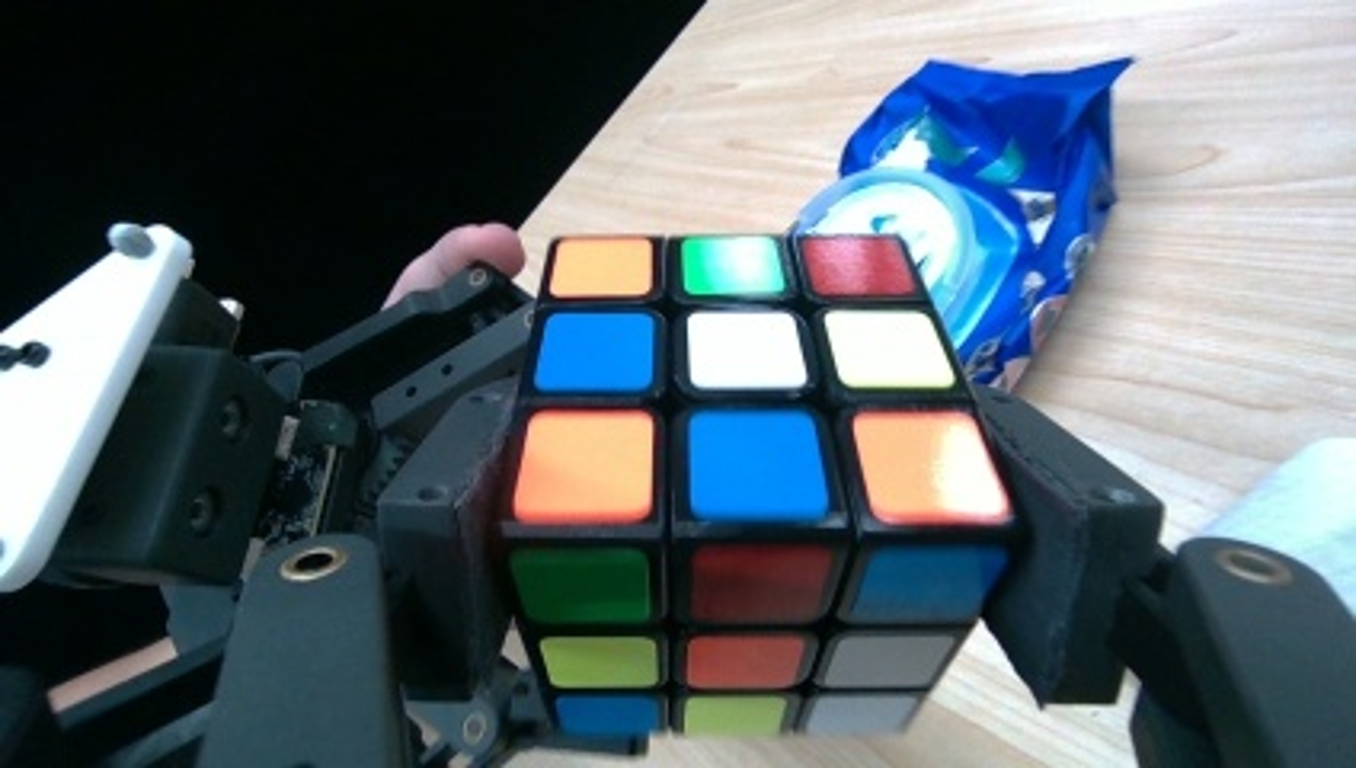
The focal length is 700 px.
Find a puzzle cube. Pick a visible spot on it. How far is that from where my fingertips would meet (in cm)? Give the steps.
Where the fingertips would meet: at (730, 437), depth: about 11.2 cm
Puzzle cube: at (746, 481), depth: about 7.9 cm
Forward = object depth - fingertip depth = 7.9 - 11.2 = -3.3 cm
Right of the fingertips: about -0.1 cm
Down from the fingertips: about 0.3 cm
Straight-line distance = sqrt(forward^2 + right^2 + down^2) = sqrt((-3.3)^2 + (-0.1)^2 + 0.3^2) = 3.3 cm
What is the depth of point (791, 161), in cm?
38.4
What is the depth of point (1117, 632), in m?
0.070
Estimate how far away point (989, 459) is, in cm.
8.3
